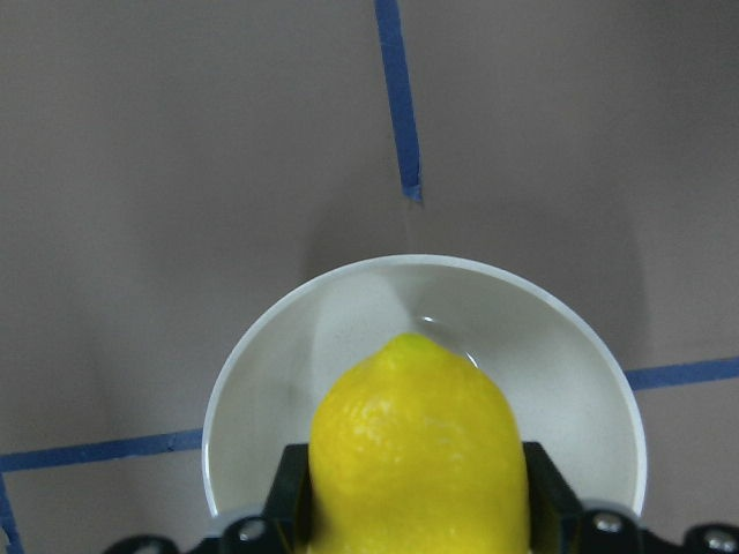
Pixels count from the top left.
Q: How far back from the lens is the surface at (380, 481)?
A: 12.5 cm
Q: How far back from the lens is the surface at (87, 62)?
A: 24.1 cm
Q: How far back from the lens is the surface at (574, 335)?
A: 18.2 cm
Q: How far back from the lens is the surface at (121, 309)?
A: 26.0 cm
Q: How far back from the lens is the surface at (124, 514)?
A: 27.8 cm
